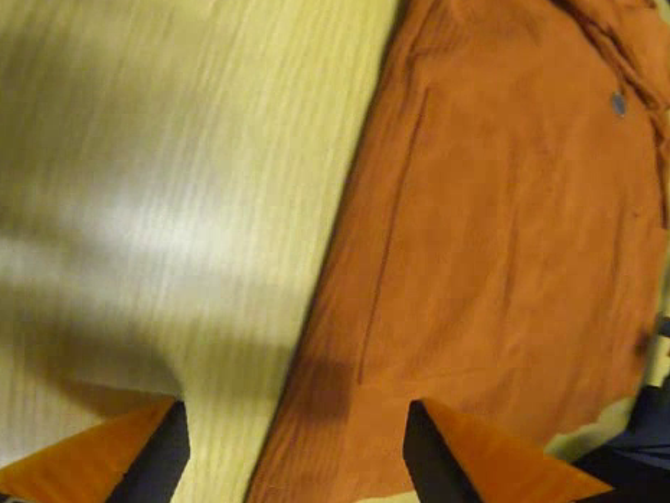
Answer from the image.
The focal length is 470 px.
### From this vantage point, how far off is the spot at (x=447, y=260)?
20.9 centimetres.

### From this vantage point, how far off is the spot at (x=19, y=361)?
11.3 centimetres.

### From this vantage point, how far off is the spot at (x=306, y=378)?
17.6 centimetres.

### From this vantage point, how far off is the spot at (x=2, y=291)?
10.7 centimetres.

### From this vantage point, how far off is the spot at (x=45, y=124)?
10.5 centimetres.

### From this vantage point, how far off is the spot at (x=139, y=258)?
13.1 centimetres.

